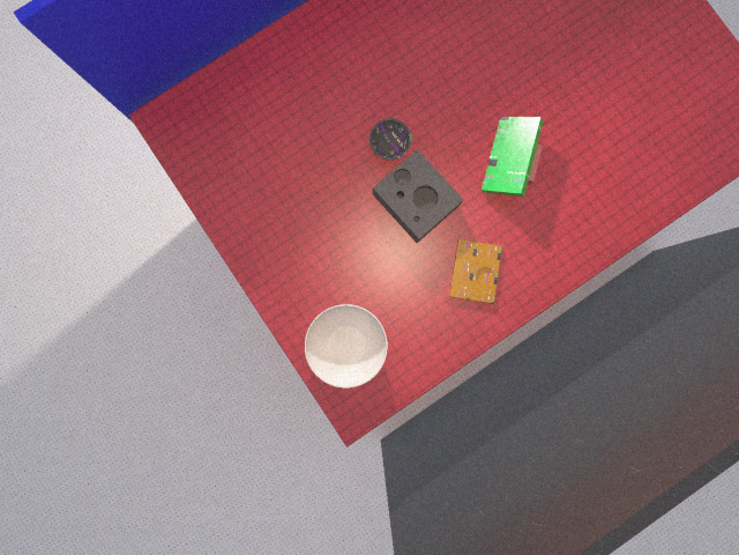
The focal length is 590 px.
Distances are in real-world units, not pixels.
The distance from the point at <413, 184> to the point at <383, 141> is 13 cm.
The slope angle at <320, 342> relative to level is 40 deg.
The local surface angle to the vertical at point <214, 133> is 90 deg.
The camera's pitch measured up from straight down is 5 deg.
